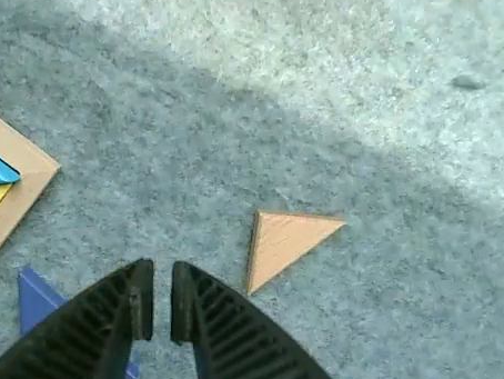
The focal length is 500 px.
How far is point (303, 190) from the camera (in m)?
0.20
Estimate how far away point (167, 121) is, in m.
0.19
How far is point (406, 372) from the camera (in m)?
0.22
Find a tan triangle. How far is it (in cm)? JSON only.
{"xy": [284, 236], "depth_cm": 19.2}
